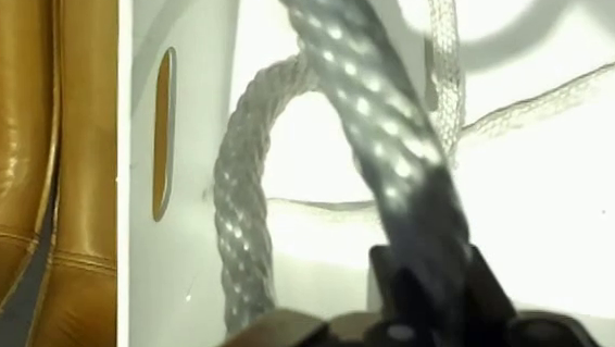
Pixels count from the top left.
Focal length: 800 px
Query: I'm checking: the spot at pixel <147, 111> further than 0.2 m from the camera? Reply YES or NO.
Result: YES
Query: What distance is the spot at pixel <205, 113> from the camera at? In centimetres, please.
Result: 46.0 cm
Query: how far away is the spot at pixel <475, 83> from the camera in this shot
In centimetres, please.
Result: 47.3 cm
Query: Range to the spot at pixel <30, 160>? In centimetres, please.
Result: 53.4 cm
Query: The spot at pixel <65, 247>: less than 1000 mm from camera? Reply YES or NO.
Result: YES
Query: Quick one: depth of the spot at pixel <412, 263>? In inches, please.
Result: 5.9 in
